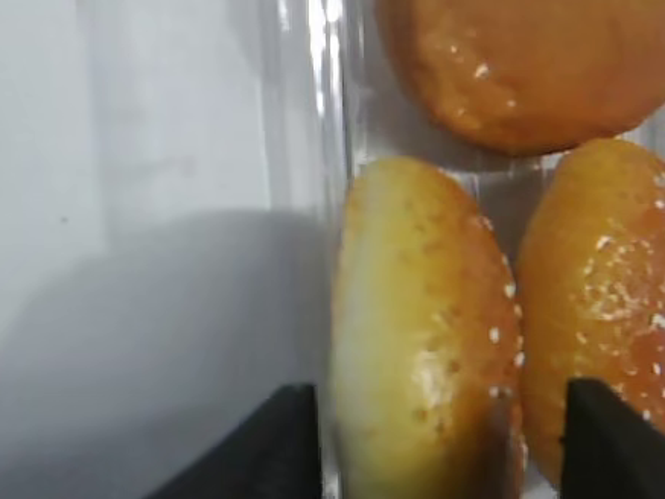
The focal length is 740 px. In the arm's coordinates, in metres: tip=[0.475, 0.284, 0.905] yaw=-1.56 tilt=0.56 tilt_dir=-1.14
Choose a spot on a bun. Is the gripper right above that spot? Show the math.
Bun: pixel (530, 58)
Going straight down, the gripper lands at: (442, 462)
Offset right in the picture ≈ 0.047 m
Offset up in the picture ≈ 0.071 m
Picture right, in the arm's axes = (cos(yaw), sin(yaw)) = (cos(-1.56), sin(-1.56)) = (0.011, -1.000)
Picture up, in the arm's axes = (-sin(yaw), cos(yaw)) = (1.000, 0.011)
Move = offset right × picture right + offset up × picture up = 0.047 × (0.011, -1.000) + 0.071 × (1.000, 0.011) = (0.072, -0.046) m
Goal = tip + move = (0.475, 0.284) + (0.072, -0.046) = (0.547, 0.238) m
Distance to move = √(0.072² + (-0.046)²) = 0.085 m
Lined up (within 0.02 m)? 0.085 ≥ 0.02, so no
